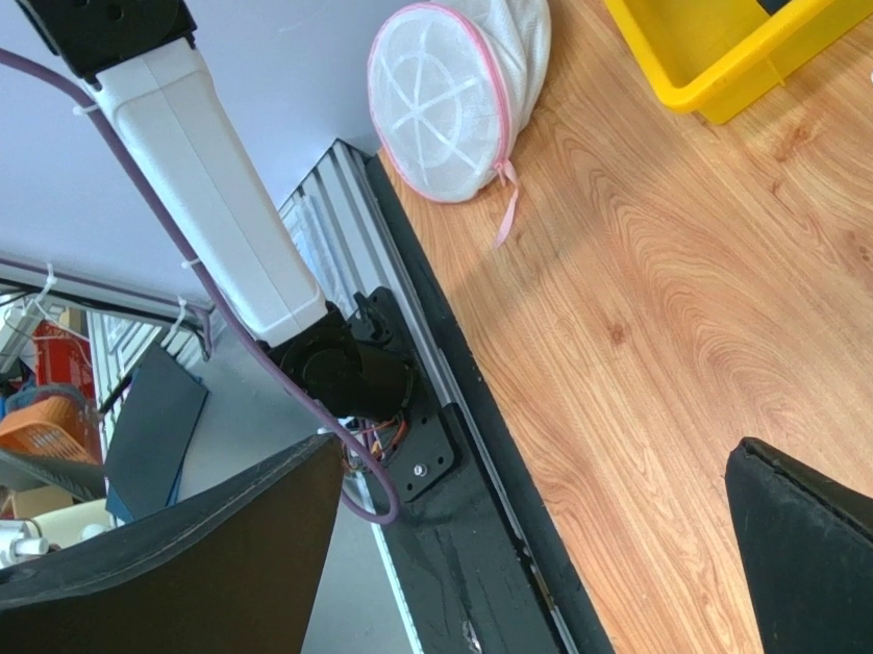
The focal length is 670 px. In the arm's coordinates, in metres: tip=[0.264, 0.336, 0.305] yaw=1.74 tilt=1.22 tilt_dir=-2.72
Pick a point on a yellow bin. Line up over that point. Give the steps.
Yellow bin: pixel (761, 48)
Spot straight below the gripper: (825, 512)
Offset right in the picture ≈ 0.010 m, after correcting for the viewing angle (in raw pixels, the point is left of the landing spot)
Offset up in the picture ≈ 0.258 m
Picture right, in the arm's axes = (cos(yaw), sin(yaw)) = (cos(1.74), sin(1.74)) = (-0.168, 0.986)
Picture up, in the arm's axes = (-sin(yaw), cos(yaw)) = (-0.986, -0.168)
Move = offset right × picture right + offset up × picture up = 0.010 × (-0.168, 0.986) + 0.258 × (-0.986, -0.168) = (-0.256, -0.033) m
Target = tip + move = (0.264, 0.336) + (-0.256, -0.033) = (0.008, 0.303) m
Length of the move = √((-0.256)² + (-0.033)²) = 0.258 m
Already lined up (within 0.02 m)? 0.258 ≥ 0.02, so no
